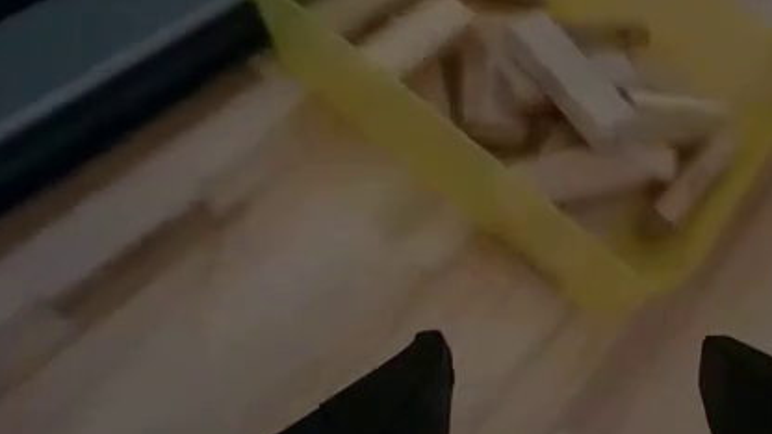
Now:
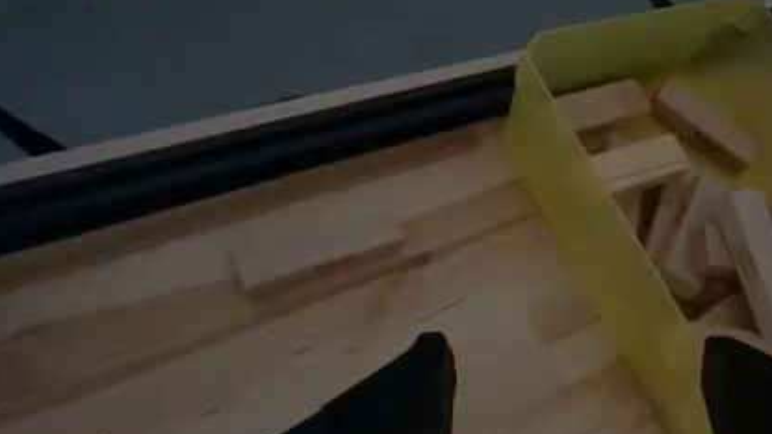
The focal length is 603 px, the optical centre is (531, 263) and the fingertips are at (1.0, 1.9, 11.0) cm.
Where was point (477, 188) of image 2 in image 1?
[275, 117]
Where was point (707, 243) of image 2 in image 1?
[513, 85]
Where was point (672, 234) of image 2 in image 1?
[480, 90]
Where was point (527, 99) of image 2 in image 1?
[279, 17]
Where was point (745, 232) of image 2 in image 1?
[540, 59]
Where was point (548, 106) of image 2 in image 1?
[300, 19]
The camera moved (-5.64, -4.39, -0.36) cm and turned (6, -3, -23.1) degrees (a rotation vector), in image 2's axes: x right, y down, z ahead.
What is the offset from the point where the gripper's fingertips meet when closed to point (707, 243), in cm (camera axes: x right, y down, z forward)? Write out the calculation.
Same point in image 1: (513, 85)
Lens distortion: small
With the camera's turn undone = (513, 85) rotated by (-6, 3, 23.1) degrees = (601, 163)
Parallax in x = 601 - 707 = -106 px
Pixels from centre = 601 - 531 = 70 px
Depth = (focal length * move right - pixels from centre * move ahead) / parallax = (603 * (-5.64) - 70 * (-0.36)) / (-106) = (-3400.92 - (-25.2)) / (-106) = -3375.72 / (-106) = 31.8 cm
Right of the camera = (x - centre x) * depth / focal length = (707 - 531) * 31.8 / 603 = 9.3 cm
Down from the camera = (y - centre y) * depth / focal length = (243 - 263) * 31.8 / 603 = -1.1 cm
Offset = (right, down, depth) - fingertips = (9.3, -1.1, 31.8) - (1.0, 1.9, 11.0) = (8.3, -3.0, 20.8) cm
Between the fingers? no
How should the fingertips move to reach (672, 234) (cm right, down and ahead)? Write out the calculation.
Same point in image 1: (480, 90)
Lens distortion: small
With the camera's turn undone = (480, 90) rotated by (-6, 3, 23.1) degrees = (569, 155)
Parallax in x = 569 - 672 = -103 px
Pixels from centre = 569 - 531 = 38 px
Depth = (focal length * move right - pixels from centre * move ahead) / parallax = (603 * (-5.64) - 38 * (-0.36)) / (-103) = (-3400.92 - (-13.68)) / (-103) = -3387.24 / (-103) = 32.9 cm
Right of the camera = (x - centre x) * depth / focal length = (672 - 531) * 32.9 / 603 = 7.7 cm
Down from the camera = (y - centre y) * depth / focal length = (234 - 263) * 32.9 / 603 = -1.6 cm
Offset = (right, down, depth) - fingertips = (7.7, -1.6, 32.9) - (1.0, 1.9, 11.0) = (6.7, -3.5, 21.9) cm
Between the fingers? no
